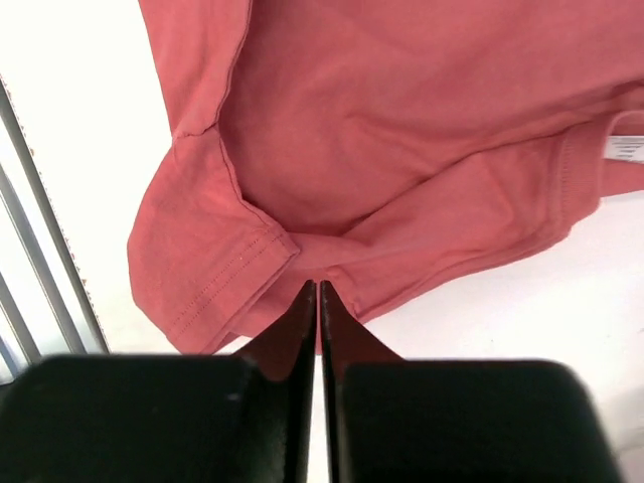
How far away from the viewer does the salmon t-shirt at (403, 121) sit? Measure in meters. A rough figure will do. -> That's 0.23 m.
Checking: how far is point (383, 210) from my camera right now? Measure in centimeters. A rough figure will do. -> Roughly 24 cm from the viewpoint.
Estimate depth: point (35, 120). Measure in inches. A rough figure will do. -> Maybe 9 in.
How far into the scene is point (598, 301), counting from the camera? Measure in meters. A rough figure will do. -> Maybe 0.29 m.
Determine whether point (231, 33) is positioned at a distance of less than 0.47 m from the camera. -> yep
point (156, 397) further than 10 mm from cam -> yep
